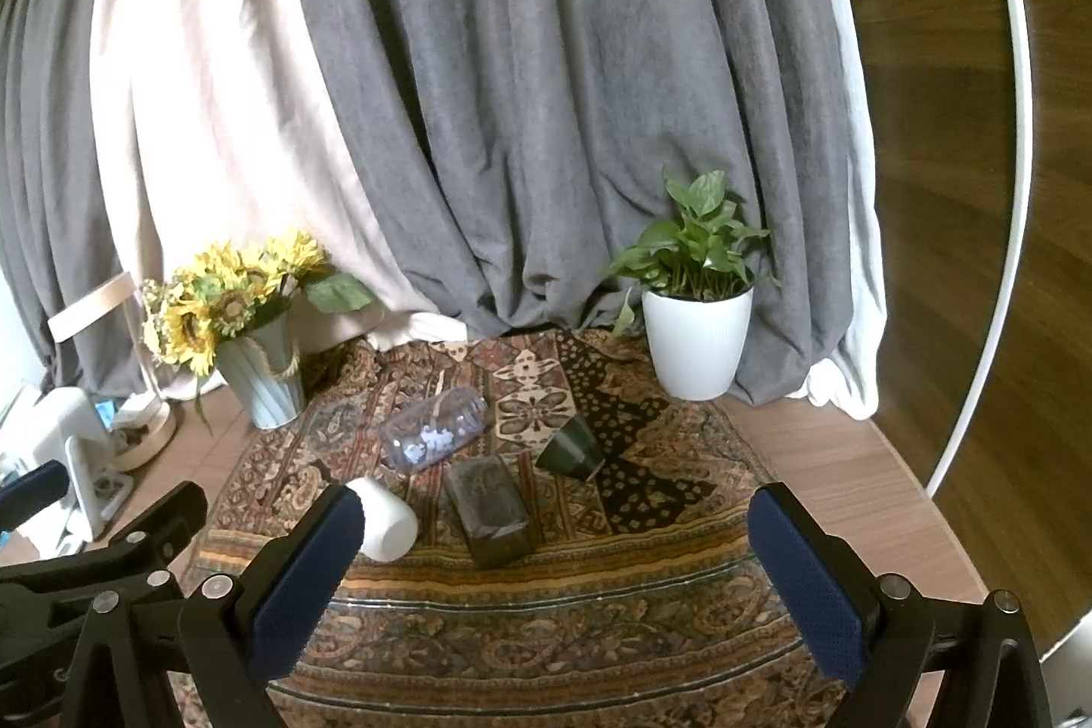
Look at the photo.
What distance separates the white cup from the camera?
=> About 0.377 meters from the camera.
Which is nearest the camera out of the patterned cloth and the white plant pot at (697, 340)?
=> I'd say the patterned cloth.
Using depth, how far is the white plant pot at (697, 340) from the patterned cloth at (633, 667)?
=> It's about 0.361 meters.
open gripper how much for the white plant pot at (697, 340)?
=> 0.118 meters wide.
